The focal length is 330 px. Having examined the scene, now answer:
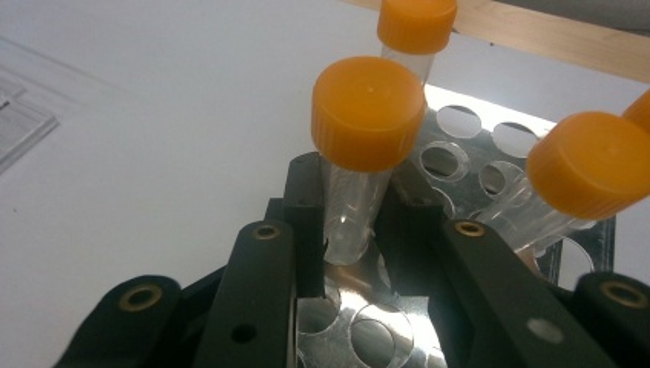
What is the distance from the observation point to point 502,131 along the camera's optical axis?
13.9cm

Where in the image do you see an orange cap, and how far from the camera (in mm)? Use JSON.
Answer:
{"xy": [368, 112], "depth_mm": 53}

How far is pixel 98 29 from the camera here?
289 mm

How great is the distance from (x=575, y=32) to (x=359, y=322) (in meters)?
0.376

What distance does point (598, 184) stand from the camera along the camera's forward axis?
0.202ft

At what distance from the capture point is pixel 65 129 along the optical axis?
232mm

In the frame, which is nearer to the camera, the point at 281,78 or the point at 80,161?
the point at 80,161

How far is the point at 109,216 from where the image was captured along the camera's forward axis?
19.8 cm

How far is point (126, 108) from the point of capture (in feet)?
0.797

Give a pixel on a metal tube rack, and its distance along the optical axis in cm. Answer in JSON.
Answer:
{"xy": [462, 121], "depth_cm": 14.1}

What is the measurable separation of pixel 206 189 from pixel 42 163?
0.114 m

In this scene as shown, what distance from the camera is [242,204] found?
0.203 m

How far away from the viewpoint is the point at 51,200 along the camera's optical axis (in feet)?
0.670

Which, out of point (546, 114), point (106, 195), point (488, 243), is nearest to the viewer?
point (488, 243)

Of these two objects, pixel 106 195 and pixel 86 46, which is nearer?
pixel 106 195

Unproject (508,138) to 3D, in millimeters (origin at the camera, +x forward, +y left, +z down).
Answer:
(136, -76, -19)

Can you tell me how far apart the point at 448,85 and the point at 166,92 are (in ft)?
0.705

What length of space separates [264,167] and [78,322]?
0.128 m

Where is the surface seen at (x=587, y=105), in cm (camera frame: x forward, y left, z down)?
(24.5, -19.6, -6.0)
